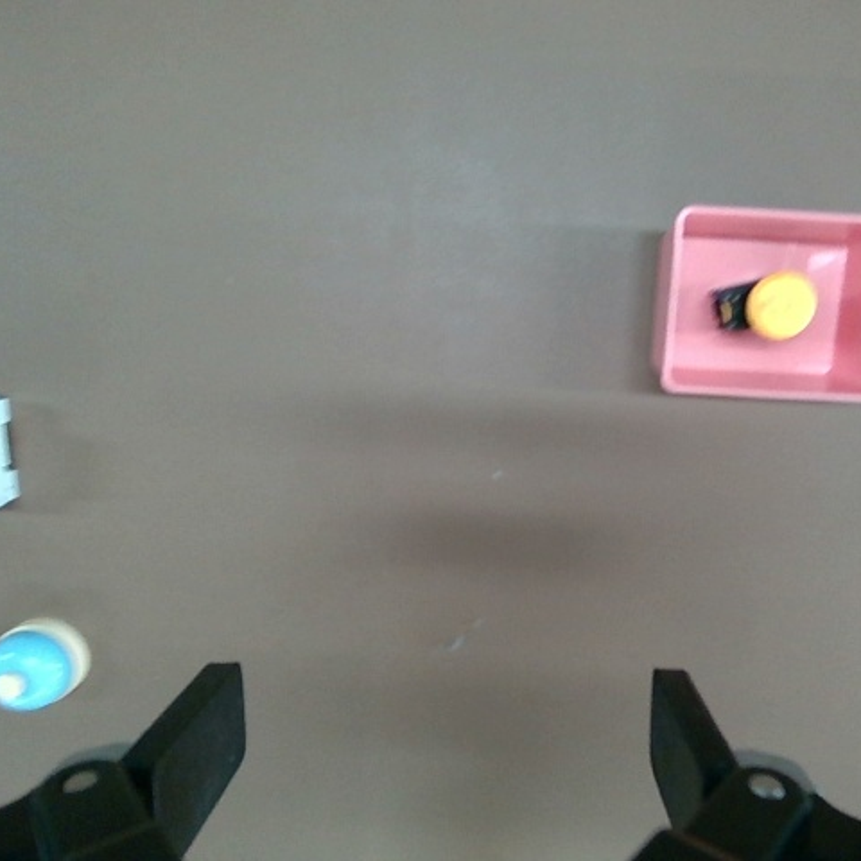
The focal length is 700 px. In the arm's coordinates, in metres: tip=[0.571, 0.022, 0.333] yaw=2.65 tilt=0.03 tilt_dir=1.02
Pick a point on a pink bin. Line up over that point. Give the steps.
Pink bin: pixel (860, 259)
Where the gripper would land: (480, 446)
Offset right in the picture ≈ 0.255 m
Offset up in the picture ≈ 0.126 m
Picture right, in the arm's axes = (cos(yaw), sin(yaw)) = (cos(2.65), sin(2.65)) = (-0.882, 0.472)
Picture up, in the arm's axes = (-sin(yaw), cos(yaw)) = (-0.472, -0.882)
Move = offset right × picture right + offset up × picture up = 0.255 × (-0.882, 0.472) + 0.126 × (-0.472, -0.882) = (-0.284, 0.009) m
New position = tip + move = (0.571, 0.022) + (-0.284, 0.009) = (0.287, 0.031) m
Distance to move = √((-0.284)² + 0.009²) = 0.284 m
Lined up before the move (within 0.02 m)? 0.284 ≥ 0.02, so no
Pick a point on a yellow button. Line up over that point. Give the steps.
Yellow button: pixel (784, 300)
Where the gripper would land: (480, 446)
Offset right in the picture ≈ 0.180 m
Offset up in the picture ≈ 0.098 m
Picture right, in the arm's axes = (cos(yaw), sin(yaw)) = (cos(2.65), sin(2.65)) = (-0.882, 0.472)
Picture up, in the arm's axes = (-sin(yaw), cos(yaw)) = (-0.472, -0.882)
Move = offset right × picture right + offset up × picture up = 0.180 × (-0.882, 0.472) + 0.098 × (-0.472, -0.882) = (-0.205, -0.001) m
New position = tip + move = (0.571, 0.022) + (-0.205, -0.001) = (0.366, 0.021) m
Distance to move = √((-0.205)² + (-0.001)²) = 0.205 m
Lined up before the move (within 0.02 m)? 0.205 ≥ 0.02, so no
